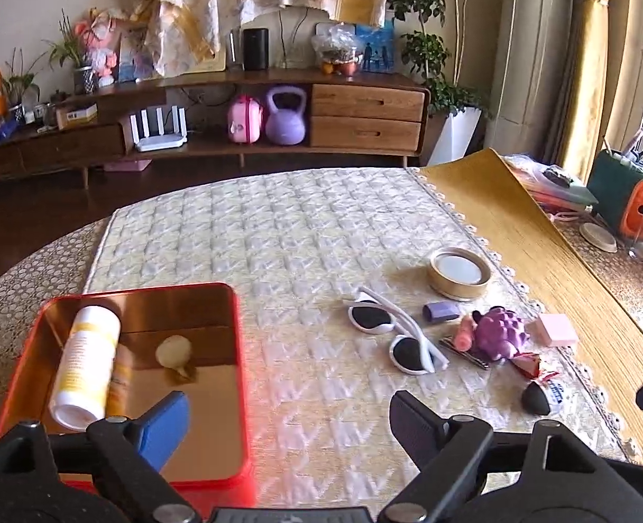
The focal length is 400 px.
Would you say the spot at [484, 90] lies more than 700 mm from where the camera is? Write 1 for yes and 0 for no. 1
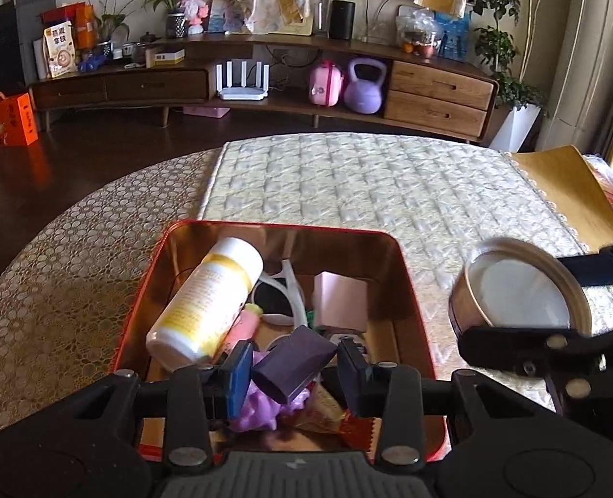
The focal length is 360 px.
Would you say the spot at [236, 70] lies more than 710 mm from where the camera is? Write 1 for yes and 0 for no. 1
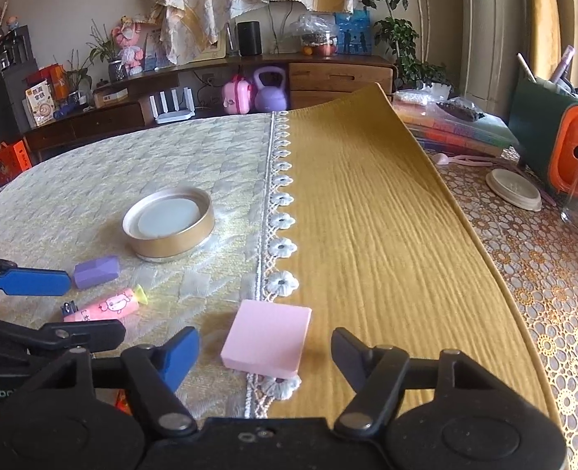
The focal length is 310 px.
Would you say the spot at [98, 308] lies more than 300 mm from where the camera is? Write 1 for yes and 0 for no. 0
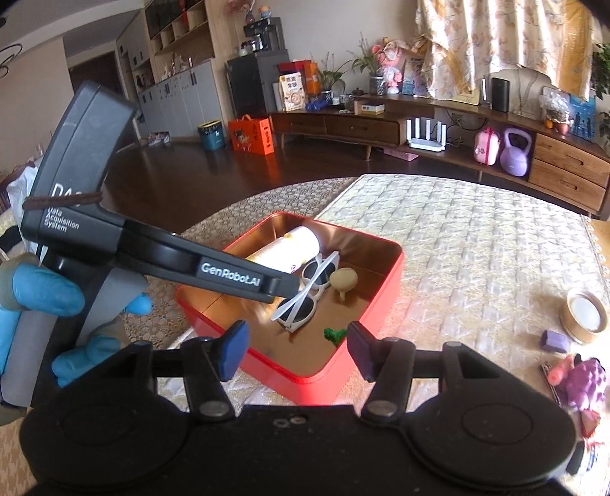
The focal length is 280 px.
Would you say the spot at [198, 100] lies more than 1000 mm from where the camera is? Write 1 for yes and 0 for no. 1
